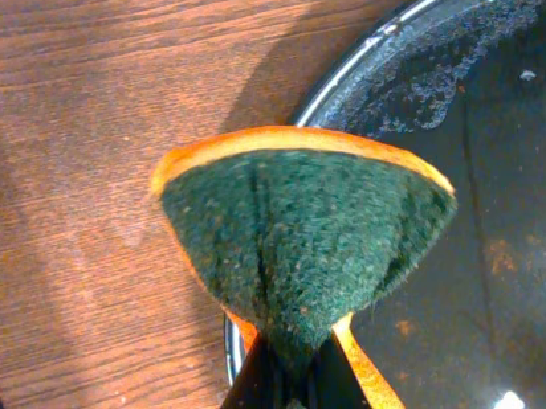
camera depth of point [500, 35]: 19.9 centimetres
estimated 3D distance, point [80, 162] to point [347, 381]: 18.4 centimetres
point [477, 64] observed depth: 20.2 centimetres
nearer item, point [202, 138] vs point [347, 381]: point [347, 381]
how much farther point [122, 340] is than point [244, 228]: 14.7 centimetres
